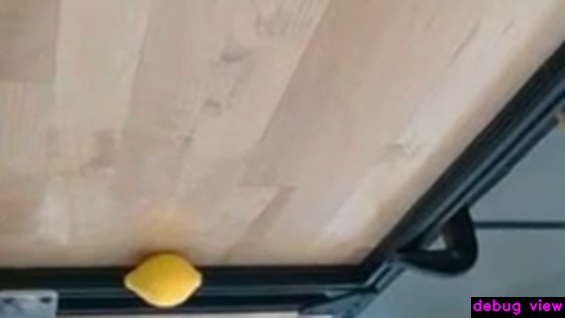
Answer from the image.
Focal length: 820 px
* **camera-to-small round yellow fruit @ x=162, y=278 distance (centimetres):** 69.9
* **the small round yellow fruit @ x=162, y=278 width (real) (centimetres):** 5.1
